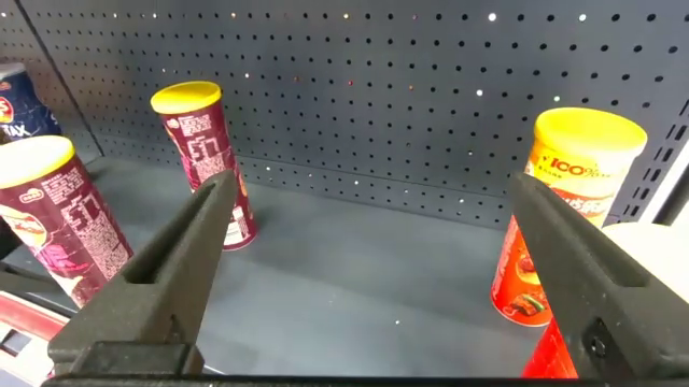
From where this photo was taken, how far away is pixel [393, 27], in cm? 36.1 centimetres.
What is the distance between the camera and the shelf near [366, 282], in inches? 15.6 inches.
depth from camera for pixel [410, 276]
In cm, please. 39.9 centimetres.
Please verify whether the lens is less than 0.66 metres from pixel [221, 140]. Yes.
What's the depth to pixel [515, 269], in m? 0.308 metres.
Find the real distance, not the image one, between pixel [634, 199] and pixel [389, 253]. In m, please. 0.268 metres.
